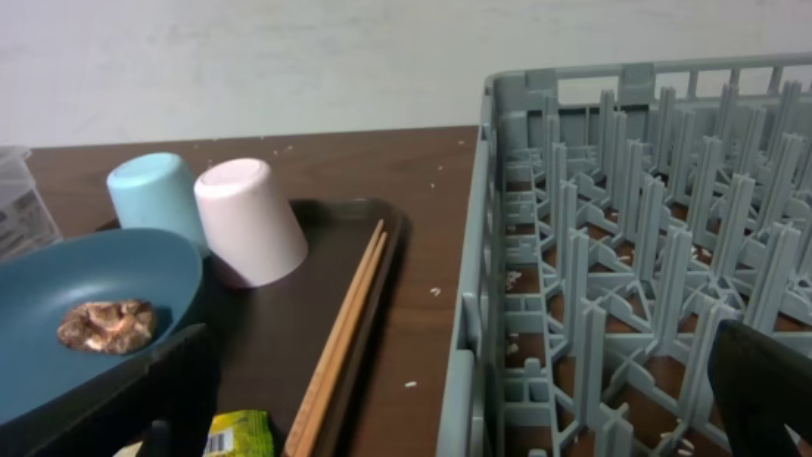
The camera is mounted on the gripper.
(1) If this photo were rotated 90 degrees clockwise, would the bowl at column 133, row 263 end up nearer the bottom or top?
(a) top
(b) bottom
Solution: (a) top
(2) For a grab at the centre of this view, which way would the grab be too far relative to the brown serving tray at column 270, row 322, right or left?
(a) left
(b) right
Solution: (b) right
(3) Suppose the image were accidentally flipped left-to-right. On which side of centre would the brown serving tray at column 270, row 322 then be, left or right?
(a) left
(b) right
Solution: (b) right
